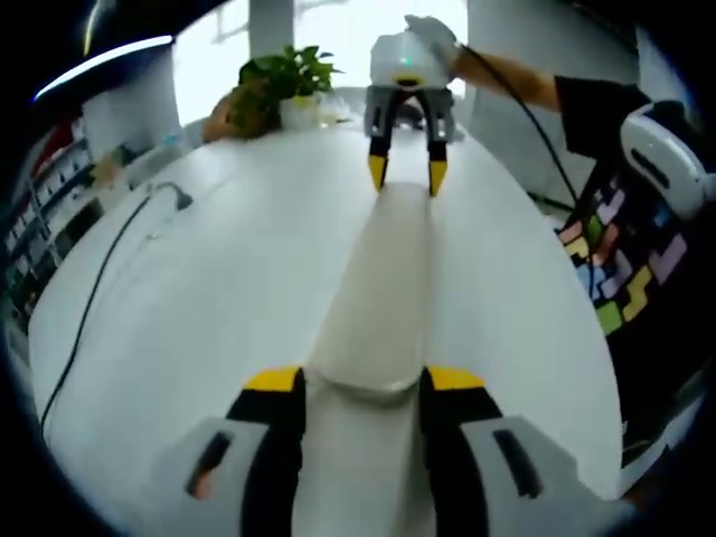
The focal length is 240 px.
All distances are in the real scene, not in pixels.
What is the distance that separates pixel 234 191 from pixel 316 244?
0.756 ft

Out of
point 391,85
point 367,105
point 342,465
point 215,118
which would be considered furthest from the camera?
point 215,118

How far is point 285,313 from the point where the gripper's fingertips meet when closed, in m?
0.072

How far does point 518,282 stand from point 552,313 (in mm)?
46

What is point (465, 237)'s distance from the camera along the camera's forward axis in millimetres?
236

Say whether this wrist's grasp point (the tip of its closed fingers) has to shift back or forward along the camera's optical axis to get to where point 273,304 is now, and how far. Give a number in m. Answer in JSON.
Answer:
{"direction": "forward", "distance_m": 0.047}

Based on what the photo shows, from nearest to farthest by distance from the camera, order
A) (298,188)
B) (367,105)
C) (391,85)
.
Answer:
(391,85) < (367,105) < (298,188)

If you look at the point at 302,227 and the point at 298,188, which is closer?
the point at 302,227

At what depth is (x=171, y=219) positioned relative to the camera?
0.287 m

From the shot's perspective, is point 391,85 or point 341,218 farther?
point 341,218

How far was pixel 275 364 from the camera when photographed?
13.6cm

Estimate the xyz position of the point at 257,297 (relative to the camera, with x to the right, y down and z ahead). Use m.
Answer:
(-0.087, 0.024, 0.177)

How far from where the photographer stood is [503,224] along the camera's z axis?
0.857ft

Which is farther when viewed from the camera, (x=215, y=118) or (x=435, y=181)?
(x=215, y=118)

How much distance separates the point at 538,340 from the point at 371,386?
0.141 metres

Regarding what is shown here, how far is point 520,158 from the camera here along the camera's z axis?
1.708 meters

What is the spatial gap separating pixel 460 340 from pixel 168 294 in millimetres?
267

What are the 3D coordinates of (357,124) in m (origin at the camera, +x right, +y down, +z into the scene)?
(-0.029, -0.542, 0.778)

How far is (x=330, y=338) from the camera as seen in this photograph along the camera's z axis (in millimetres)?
116

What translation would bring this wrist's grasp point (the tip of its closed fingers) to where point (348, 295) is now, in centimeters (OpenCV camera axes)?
(-0.7, -3.3, 1.7)

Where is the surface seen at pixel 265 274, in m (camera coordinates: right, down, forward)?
(-0.088, 0.007, 0.195)

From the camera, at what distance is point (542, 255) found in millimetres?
217

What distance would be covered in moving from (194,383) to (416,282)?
0.171 m

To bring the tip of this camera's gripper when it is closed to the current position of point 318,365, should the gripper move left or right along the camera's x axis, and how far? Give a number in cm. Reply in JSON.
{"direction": "left", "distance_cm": 2.0}

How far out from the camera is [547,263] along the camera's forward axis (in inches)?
8.14

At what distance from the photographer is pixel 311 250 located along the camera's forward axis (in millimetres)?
220

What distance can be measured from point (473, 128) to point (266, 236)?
217.0 centimetres
